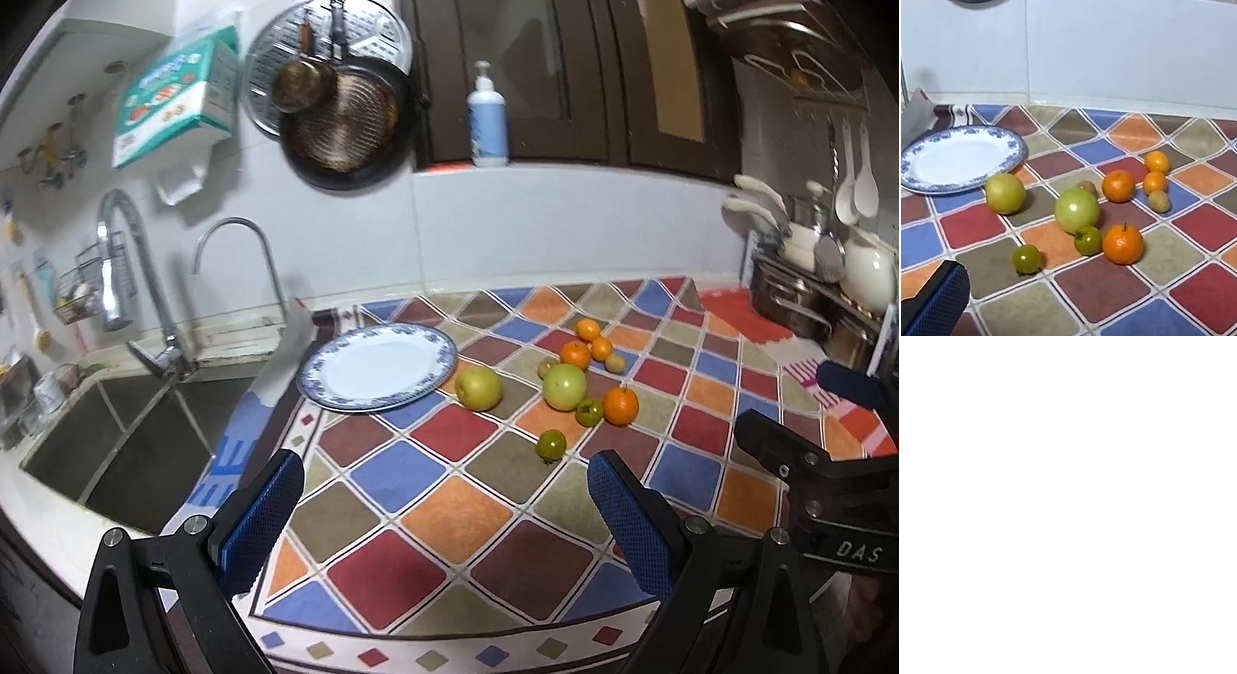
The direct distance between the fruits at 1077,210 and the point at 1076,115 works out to 264 mm.
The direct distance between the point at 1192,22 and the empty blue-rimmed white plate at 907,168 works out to 507 mm.
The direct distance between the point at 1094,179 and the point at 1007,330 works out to 254 mm.
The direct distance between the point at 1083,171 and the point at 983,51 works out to 310 mm.
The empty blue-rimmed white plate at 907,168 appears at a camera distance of 484 mm.
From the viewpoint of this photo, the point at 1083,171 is 478 mm away.
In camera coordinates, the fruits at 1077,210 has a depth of 346 mm.
